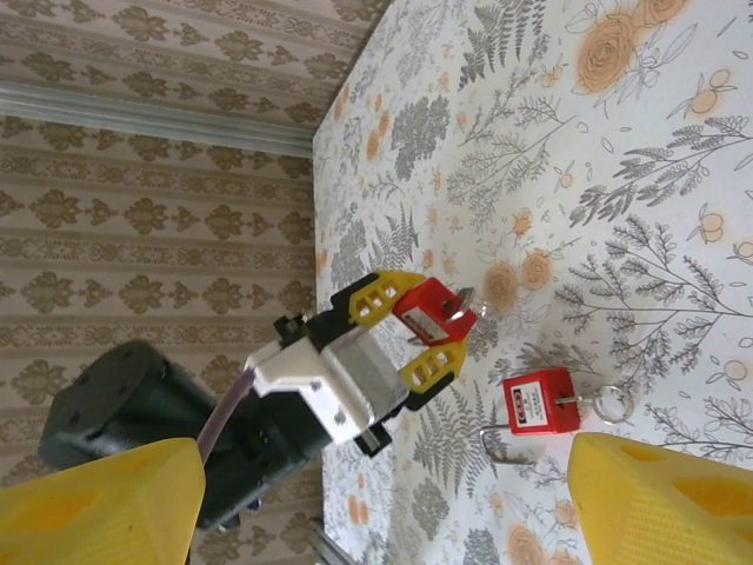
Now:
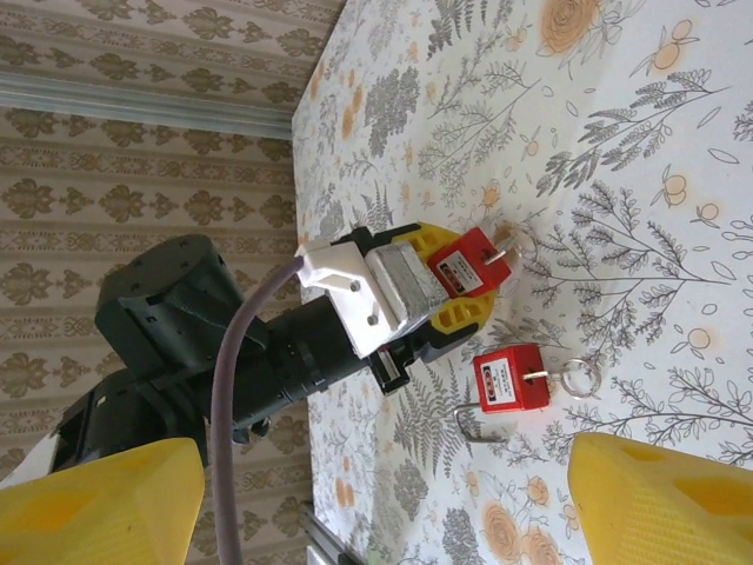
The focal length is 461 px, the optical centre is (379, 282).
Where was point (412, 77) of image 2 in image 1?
[442, 105]
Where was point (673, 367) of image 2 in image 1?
[709, 397]
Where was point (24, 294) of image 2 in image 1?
[47, 302]
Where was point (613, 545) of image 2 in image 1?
on the gripper
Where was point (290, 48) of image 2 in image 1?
[315, 71]
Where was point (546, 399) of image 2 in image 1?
[577, 423]
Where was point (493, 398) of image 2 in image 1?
[523, 420]
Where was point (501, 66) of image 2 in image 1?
[535, 101]
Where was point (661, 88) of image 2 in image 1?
[698, 131]
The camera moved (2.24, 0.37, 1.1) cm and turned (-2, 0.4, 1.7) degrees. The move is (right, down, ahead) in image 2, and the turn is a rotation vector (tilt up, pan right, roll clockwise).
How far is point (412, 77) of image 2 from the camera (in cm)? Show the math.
In image 1: (442, 105)
Lens distortion: small
Without the rotation = (442, 105) rotated by (2, -0.4, -1.7) degrees = (434, 85)
Parallax in x = 434 − 412 = 22 px
Pixels from centre = 434 − 379 = 55 px
Depth = (focal length × move right − pixels from centre × move ahead) ÷ parallax = (461 × 2.24 − 55 × 1.1) ÷ 22 = (1032.64 − 60.5) ÷ 22 = 972.14 ÷ 22 = 44.2 cm
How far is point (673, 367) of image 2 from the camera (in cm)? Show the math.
In image 1: (709, 397)
Lens distortion: small
Without the rotation = (709, 397) rotated by (2, -0.4, -1.7) degrees = (705, 370)
Parallax in x = 705 − 673 = 32 px
Pixels from centre = 705 − 379 = 326 px
Depth = (focal length × move right − pixels from centre × move ahead) ÷ parallax = (461 × 2.24 − 326 × 1.1) ÷ 32 = (1032.64 − 358.6) ÷ 32 = 674.04 ÷ 32 = 21.1 cm
